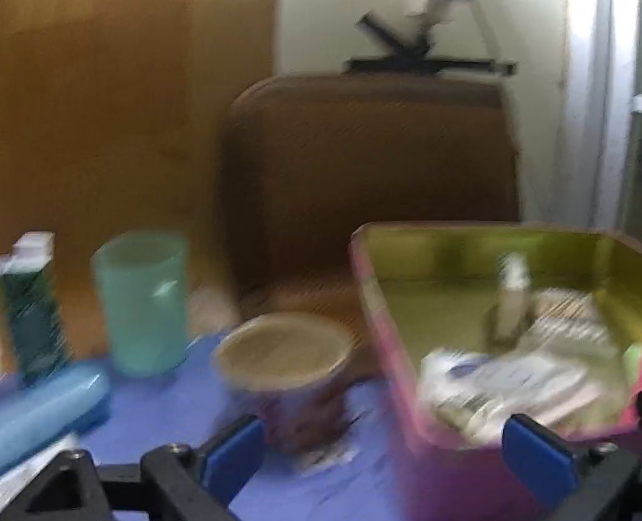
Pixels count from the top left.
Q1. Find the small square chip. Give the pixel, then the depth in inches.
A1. small square chip not found

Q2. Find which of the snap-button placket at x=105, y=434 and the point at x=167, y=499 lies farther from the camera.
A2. no snap-button placket visible

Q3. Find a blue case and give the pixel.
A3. x=28, y=427

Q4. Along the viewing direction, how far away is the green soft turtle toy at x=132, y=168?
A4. no green soft turtle toy visible

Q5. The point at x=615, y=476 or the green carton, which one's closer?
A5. the point at x=615, y=476

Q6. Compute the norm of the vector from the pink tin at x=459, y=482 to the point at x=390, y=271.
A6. 12.1 inches

